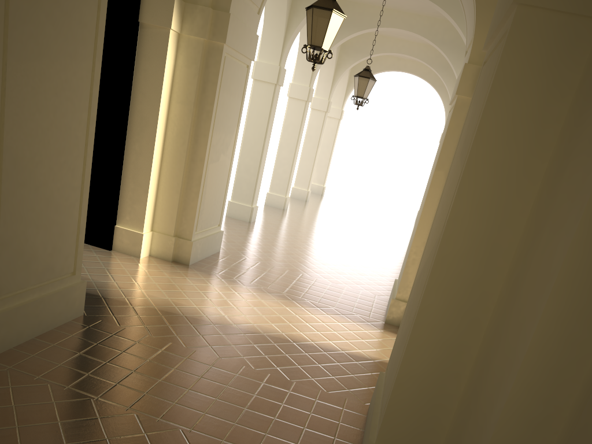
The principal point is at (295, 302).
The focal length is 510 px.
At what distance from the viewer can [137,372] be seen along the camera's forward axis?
505 cm

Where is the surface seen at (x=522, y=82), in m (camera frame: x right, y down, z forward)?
(1.40, -1.36, 3.13)

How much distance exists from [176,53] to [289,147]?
9231 millimetres

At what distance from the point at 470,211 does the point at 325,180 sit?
21.8 metres

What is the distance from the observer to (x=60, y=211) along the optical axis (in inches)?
203

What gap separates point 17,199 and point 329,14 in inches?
154

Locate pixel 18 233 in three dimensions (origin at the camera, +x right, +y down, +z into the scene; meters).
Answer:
(-2.55, -0.64, 4.66)

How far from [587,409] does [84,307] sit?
554cm

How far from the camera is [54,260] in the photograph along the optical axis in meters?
5.28

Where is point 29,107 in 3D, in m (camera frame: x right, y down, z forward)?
(-2.29, -1.68, 4.35)

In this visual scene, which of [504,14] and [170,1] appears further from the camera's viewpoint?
[170,1]

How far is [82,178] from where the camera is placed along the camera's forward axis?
5.38m

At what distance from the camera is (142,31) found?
7604 millimetres

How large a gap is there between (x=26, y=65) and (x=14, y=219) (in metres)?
1.31

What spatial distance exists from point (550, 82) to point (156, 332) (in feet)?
15.3

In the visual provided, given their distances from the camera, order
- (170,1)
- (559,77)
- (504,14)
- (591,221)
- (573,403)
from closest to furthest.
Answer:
(591,221) < (573,403) < (559,77) < (504,14) < (170,1)

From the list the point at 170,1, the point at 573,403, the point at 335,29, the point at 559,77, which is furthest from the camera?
the point at 170,1

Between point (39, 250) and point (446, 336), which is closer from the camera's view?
point (446, 336)

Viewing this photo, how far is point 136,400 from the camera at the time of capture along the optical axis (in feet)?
15.0

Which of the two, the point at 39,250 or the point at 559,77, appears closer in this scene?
the point at 559,77

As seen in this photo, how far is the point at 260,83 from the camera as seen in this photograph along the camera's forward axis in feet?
42.1

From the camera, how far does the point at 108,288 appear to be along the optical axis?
6.97m

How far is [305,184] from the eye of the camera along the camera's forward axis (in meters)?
20.9
